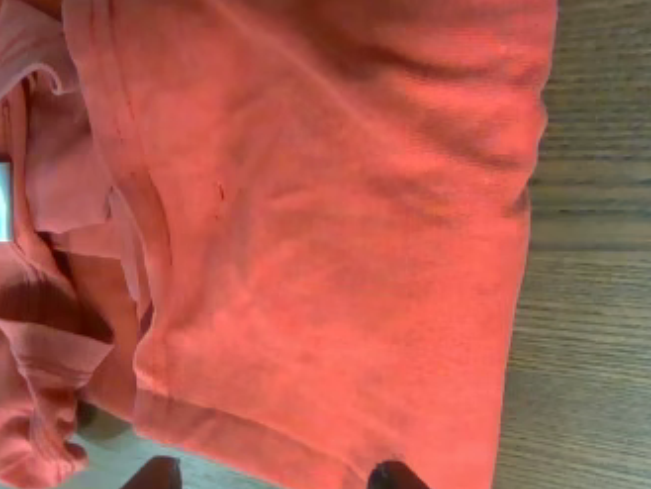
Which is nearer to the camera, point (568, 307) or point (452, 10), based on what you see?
point (452, 10)

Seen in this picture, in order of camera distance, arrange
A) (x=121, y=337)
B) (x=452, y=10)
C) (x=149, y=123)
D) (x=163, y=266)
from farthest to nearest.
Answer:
(x=121, y=337), (x=163, y=266), (x=149, y=123), (x=452, y=10)

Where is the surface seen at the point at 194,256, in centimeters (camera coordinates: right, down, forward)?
(-4.8, 0.4, 23.0)

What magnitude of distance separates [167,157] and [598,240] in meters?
0.137

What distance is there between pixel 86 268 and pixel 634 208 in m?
0.214

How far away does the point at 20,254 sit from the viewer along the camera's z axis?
26.4cm

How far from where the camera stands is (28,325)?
266 millimetres

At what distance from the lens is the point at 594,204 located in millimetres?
190

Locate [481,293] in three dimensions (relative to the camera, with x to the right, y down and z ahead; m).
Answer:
(0.043, 0.014, 0.181)

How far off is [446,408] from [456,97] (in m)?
0.094

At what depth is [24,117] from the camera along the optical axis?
0.781 ft

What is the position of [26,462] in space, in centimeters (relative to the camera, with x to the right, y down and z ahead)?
(-14.9, 10.8, 30.5)

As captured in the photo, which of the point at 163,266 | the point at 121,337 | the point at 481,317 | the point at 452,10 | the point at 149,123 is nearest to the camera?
the point at 452,10

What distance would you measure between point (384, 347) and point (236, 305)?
0.193 ft

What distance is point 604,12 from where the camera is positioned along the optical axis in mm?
175

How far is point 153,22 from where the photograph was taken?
0.191 meters

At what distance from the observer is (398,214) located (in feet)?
0.589

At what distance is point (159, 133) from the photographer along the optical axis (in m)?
0.208

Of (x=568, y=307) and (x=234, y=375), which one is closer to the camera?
(x=568, y=307)

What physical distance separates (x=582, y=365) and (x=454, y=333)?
0.158 ft

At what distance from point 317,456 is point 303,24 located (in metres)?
0.153

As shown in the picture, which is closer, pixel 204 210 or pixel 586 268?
pixel 586 268

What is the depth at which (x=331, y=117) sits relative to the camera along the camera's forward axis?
17.9cm
